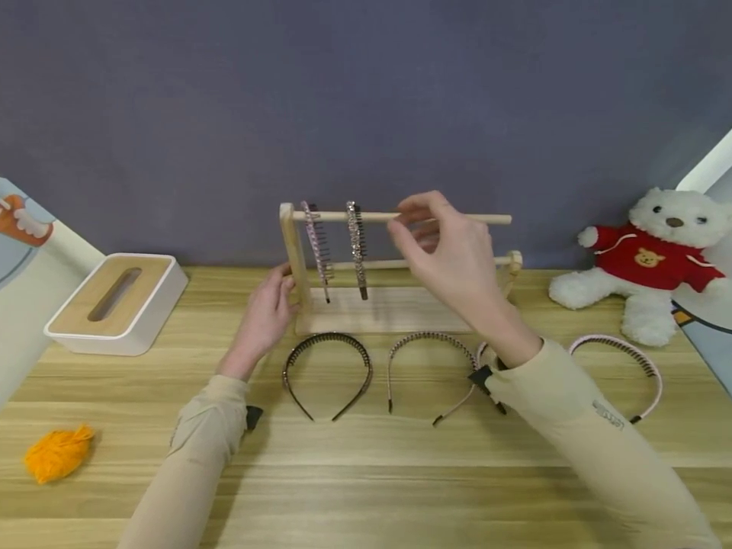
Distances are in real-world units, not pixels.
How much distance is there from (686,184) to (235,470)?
0.809m

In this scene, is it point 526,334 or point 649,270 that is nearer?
point 526,334

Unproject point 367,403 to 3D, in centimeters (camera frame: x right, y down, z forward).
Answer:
(0.2, 19.4, 48.1)

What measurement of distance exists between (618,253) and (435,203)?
0.442 metres

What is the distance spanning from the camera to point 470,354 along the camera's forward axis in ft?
1.692

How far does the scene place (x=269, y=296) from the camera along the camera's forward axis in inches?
17.75

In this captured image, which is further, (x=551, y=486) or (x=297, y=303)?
(x=297, y=303)

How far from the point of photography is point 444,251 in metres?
0.308

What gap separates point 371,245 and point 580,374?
0.982ft

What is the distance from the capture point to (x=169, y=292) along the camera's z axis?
2.046 ft

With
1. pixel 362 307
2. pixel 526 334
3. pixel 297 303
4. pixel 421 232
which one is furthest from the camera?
pixel 362 307

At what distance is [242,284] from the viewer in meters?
0.662

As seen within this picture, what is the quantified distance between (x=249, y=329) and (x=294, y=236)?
5.31 inches

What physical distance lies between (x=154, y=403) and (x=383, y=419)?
30.9 centimetres

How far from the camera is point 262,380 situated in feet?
1.676

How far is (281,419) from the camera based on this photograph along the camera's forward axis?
47.1 centimetres

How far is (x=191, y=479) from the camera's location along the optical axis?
0.356m

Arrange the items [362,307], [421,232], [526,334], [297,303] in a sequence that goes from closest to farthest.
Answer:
[526,334]
[421,232]
[297,303]
[362,307]

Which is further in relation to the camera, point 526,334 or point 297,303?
point 297,303

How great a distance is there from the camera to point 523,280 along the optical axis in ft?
2.113

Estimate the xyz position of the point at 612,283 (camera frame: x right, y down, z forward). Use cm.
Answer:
(41.3, 1.6, 58.4)

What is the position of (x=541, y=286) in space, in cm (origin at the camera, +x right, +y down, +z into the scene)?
(31.6, 2.5, 63.1)

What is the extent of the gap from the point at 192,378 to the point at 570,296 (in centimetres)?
60.3
